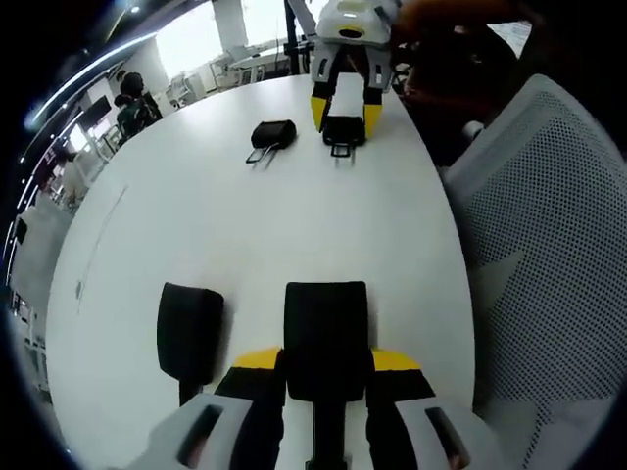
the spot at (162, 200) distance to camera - 21.9cm.
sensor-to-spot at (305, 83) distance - 36.8cm.
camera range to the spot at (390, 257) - 15.9cm.
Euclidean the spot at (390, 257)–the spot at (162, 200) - 29.4cm.
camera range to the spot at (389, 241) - 16.6cm.
